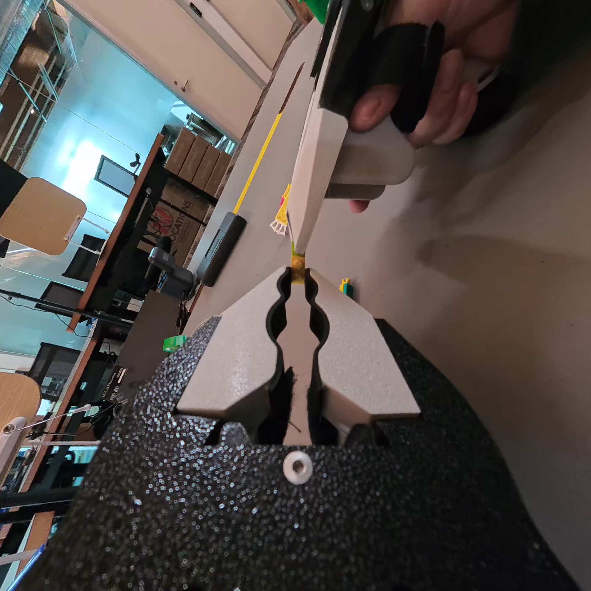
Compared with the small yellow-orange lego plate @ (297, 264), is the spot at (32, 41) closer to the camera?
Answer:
No
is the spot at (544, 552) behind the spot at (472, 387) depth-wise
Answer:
No
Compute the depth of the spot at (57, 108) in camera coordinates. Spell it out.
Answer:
Nine feet
